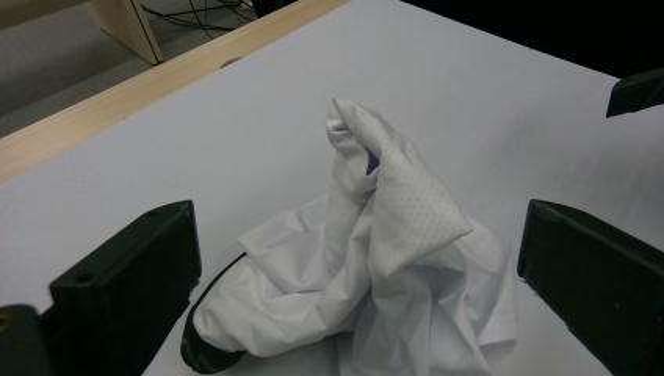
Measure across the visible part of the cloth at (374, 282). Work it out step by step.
Actual size ≈ 13.5 cm
Opposite edges: (275, 216), (481, 354)
Apparent size = sqrt((481 - 275)^2 + (354 - 216)^2) = 248 px
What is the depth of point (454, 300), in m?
0.174
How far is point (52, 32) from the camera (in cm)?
183.7
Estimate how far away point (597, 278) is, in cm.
7.0
